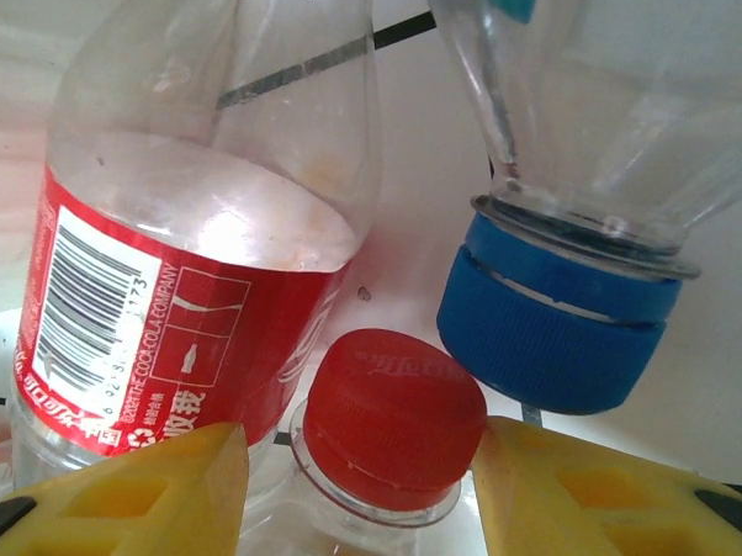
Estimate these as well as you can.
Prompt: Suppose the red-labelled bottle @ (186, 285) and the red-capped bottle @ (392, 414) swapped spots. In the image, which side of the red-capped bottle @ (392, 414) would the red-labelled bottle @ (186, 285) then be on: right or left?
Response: right

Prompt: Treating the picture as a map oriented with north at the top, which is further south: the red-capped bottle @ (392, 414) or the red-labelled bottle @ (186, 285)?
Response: the red-capped bottle

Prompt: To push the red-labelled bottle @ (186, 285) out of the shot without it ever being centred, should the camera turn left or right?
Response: right

